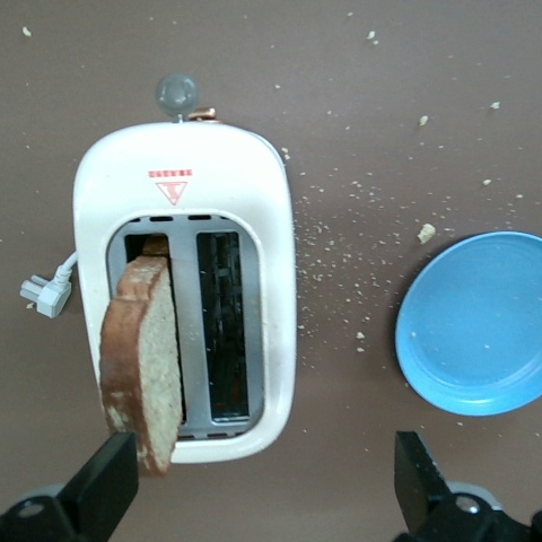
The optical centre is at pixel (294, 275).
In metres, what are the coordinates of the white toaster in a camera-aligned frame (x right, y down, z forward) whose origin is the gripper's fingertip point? (-0.043, -0.114, 0.078)
